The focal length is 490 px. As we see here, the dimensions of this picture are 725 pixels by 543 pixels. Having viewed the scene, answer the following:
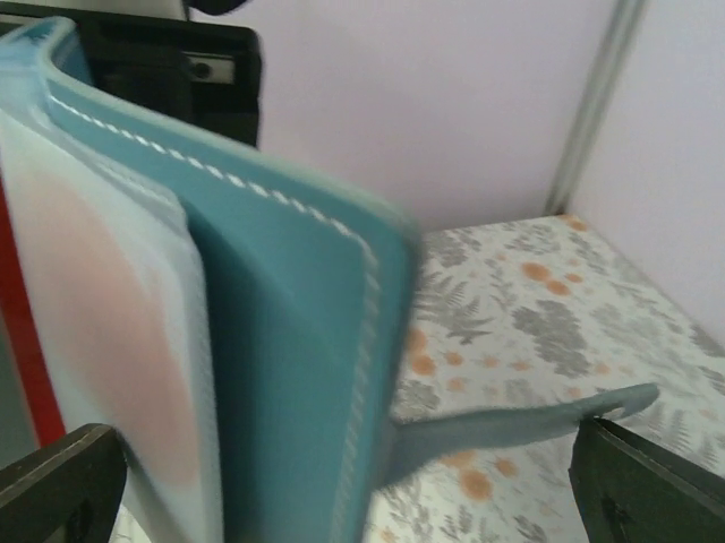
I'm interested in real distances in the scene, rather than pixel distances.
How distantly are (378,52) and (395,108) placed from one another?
0.079m

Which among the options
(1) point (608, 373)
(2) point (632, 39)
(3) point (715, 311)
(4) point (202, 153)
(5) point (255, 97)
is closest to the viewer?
(4) point (202, 153)

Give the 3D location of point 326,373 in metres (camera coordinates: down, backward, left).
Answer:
(0.013, -0.062, 0.005)

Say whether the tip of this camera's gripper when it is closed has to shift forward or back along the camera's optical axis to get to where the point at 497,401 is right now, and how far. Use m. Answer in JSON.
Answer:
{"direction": "forward", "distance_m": 0.441}

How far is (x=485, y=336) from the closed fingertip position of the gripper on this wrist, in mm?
539

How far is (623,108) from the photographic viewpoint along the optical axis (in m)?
0.711

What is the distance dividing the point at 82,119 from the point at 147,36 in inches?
3.72

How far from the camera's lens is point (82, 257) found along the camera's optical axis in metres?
0.078

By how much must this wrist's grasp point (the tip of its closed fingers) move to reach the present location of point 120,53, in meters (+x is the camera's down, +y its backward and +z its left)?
(-0.096, -0.039, 0.066)

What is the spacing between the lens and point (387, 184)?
2.419ft

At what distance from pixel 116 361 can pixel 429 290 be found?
59.9 centimetres

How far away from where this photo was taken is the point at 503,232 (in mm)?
785

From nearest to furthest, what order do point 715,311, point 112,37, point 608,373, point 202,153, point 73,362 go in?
point 202,153 → point 73,362 → point 112,37 → point 608,373 → point 715,311

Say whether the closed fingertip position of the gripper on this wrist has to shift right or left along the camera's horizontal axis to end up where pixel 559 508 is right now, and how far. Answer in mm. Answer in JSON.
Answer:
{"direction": "right", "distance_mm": 182}

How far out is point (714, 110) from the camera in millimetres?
587

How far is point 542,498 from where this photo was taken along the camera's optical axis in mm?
456

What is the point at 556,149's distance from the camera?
0.793m

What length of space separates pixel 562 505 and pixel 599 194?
51.0 cm

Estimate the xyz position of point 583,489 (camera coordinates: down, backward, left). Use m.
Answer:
(0.043, -0.096, -0.043)

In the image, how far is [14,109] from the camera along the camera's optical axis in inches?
2.97

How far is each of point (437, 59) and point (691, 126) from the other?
32.5cm

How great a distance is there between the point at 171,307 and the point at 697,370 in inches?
26.78

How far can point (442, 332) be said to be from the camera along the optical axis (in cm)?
60.9

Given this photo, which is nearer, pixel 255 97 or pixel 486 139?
pixel 255 97

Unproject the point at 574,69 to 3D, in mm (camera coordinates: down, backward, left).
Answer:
(-289, -707, -303)

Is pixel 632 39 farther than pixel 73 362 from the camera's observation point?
Yes

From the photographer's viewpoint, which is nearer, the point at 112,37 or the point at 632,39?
the point at 112,37
